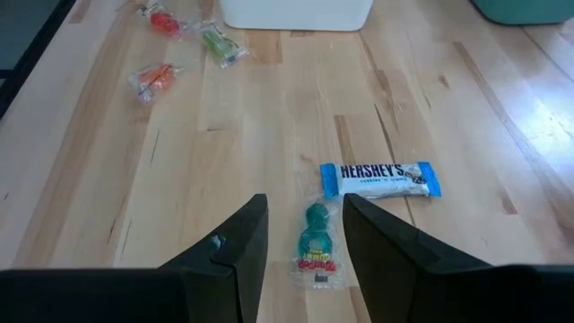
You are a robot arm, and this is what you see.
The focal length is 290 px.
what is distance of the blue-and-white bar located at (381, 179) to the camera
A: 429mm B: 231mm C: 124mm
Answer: B
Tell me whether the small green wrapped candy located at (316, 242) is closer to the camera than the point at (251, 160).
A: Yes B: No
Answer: A
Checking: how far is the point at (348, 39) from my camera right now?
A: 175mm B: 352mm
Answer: B
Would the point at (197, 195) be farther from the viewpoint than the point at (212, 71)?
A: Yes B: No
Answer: B
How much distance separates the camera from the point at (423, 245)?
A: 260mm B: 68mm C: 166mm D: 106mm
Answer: B
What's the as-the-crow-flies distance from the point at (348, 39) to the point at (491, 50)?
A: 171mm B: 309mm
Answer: A
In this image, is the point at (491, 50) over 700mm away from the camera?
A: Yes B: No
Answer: B
